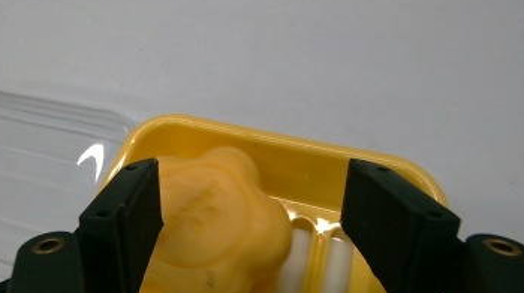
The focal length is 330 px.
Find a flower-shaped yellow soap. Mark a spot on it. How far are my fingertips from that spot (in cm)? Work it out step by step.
Where the fingertips would meet: at (249, 189), depth ≈ 11.2 cm
Flower-shaped yellow soap: at (222, 232), depth ≈ 10.6 cm
Forward = object depth - fingertip depth = 10.6 - 11.2 = -0.6 cm
Right of the fingertips ≈ -0.9 cm
Down from the fingertips ≈ 1.4 cm
Distance = √(forward² + right² + down²) = √((-0.6)² + (-0.9)² + 1.4²) = 1.8 cm
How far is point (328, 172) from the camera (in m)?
0.134
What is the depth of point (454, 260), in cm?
6.8
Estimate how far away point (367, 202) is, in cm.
8.6
